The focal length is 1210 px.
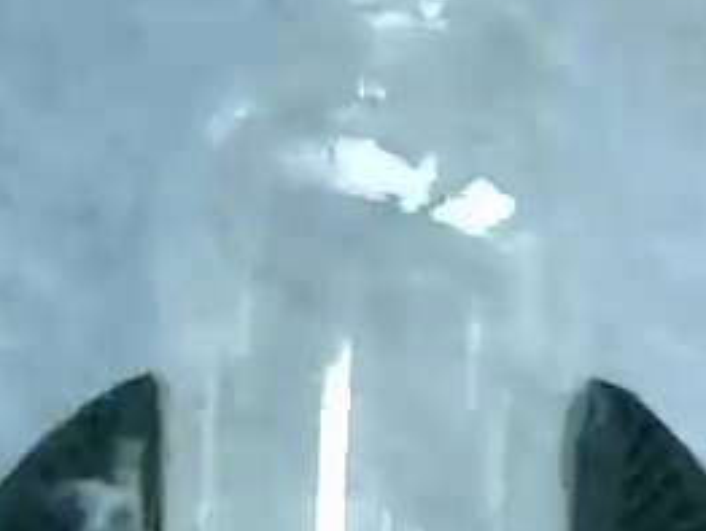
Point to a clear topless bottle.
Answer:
(365,249)

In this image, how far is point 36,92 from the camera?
15.6cm

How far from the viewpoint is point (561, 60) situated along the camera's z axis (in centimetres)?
15.0

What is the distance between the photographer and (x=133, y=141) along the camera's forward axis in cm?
15.9

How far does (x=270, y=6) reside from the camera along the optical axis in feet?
0.49

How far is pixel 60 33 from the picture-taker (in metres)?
0.15

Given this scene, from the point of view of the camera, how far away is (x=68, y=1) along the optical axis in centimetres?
15.0

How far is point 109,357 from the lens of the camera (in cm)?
17.4

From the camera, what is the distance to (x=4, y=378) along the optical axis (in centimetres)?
17.7
